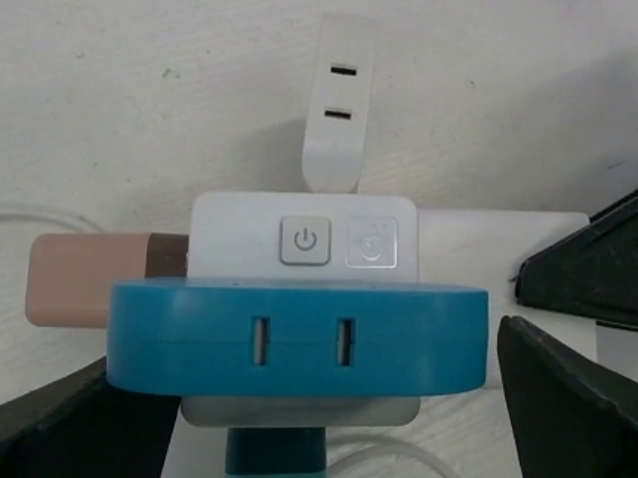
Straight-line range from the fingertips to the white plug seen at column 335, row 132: 2 inches.
